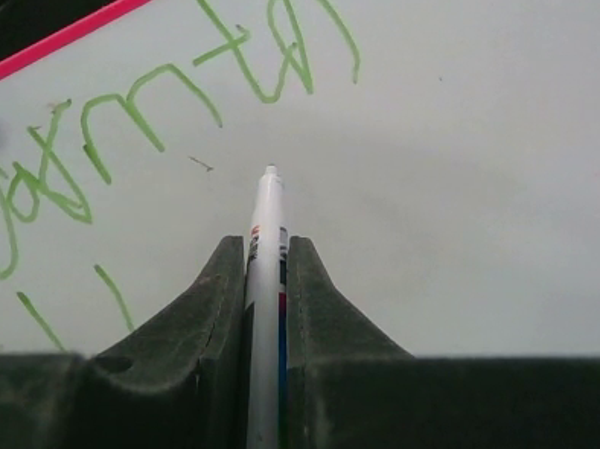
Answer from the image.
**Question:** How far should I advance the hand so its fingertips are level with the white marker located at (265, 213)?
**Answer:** 0.4 inches

